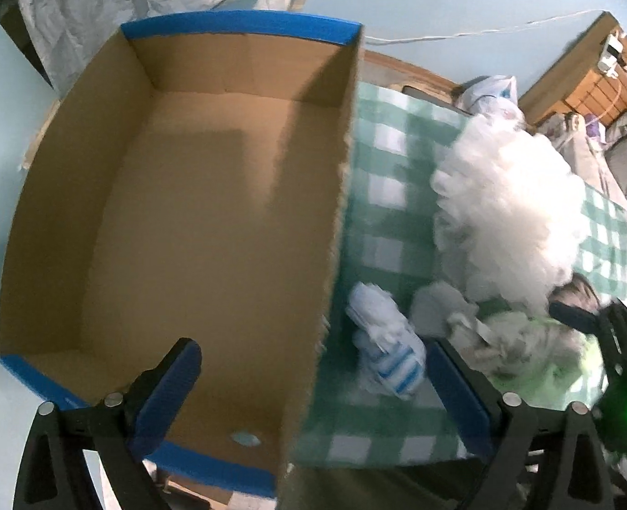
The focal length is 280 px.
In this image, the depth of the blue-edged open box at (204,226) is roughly 22.7 cm.
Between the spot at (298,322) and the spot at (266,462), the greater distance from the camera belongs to the spot at (298,322).
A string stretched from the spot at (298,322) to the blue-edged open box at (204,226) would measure 11.3 cm.
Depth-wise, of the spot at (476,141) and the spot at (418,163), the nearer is the spot at (476,141).
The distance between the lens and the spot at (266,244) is 22.8 cm.
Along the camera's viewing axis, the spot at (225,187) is 23.4 cm out.
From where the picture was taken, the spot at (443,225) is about 22.3 cm away.
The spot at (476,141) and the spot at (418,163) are 8.0 cm apart.
